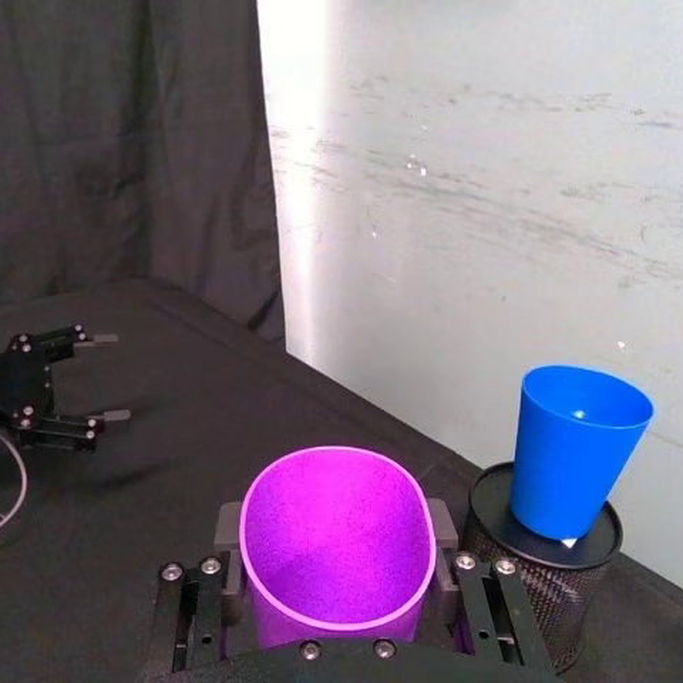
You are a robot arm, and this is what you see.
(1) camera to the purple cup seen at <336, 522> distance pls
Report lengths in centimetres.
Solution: 17.0
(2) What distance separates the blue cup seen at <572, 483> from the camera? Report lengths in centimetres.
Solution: 28.3
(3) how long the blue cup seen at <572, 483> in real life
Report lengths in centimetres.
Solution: 9.5
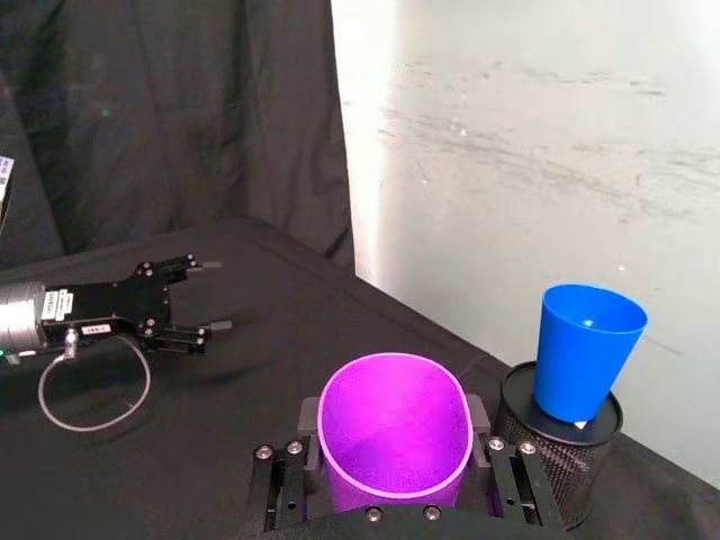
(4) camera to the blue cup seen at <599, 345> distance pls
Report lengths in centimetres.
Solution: 26.7
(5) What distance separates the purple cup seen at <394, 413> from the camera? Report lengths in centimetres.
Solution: 17.0
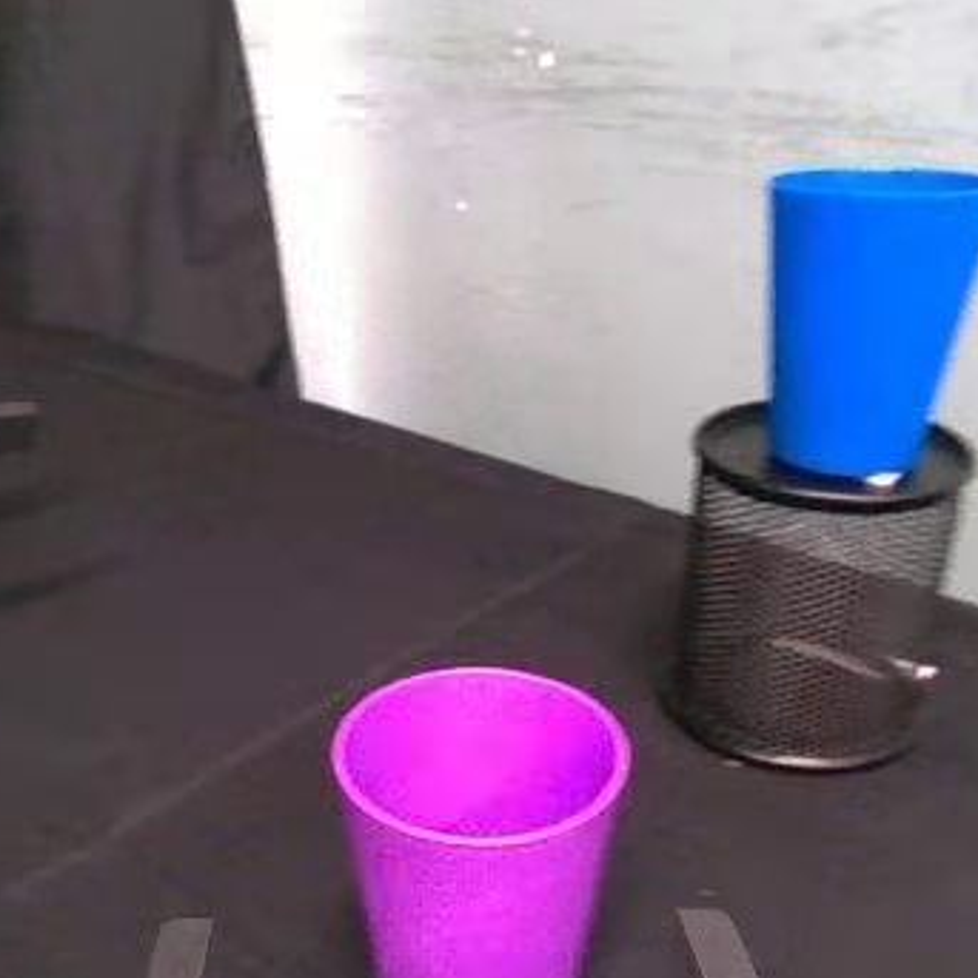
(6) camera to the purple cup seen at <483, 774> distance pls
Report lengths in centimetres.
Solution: 28.3
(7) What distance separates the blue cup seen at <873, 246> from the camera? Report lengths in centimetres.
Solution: 29.8
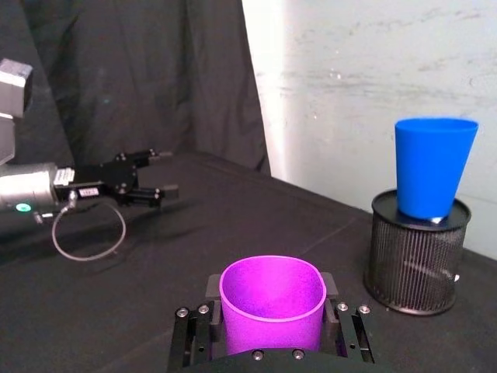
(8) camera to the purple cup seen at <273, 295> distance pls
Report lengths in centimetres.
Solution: 17.1
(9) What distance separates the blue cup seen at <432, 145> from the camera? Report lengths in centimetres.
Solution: 24.3
